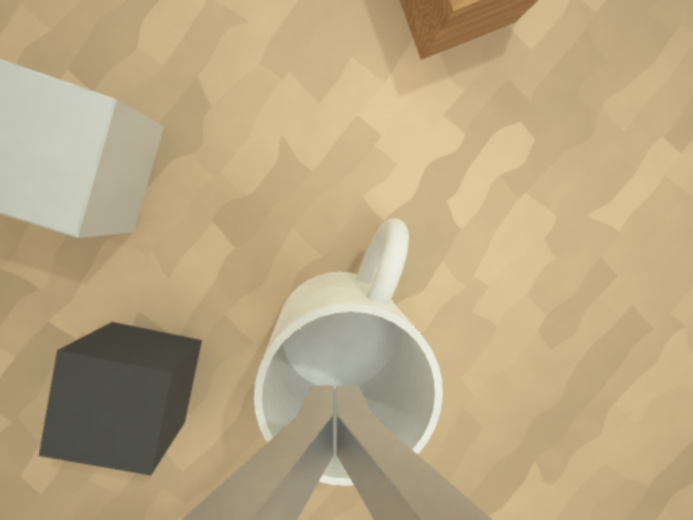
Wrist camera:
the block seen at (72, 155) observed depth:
7 in
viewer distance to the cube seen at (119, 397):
8 in
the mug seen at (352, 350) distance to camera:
10 in
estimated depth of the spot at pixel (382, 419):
8 in
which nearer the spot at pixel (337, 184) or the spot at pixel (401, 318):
The spot at pixel (401, 318)
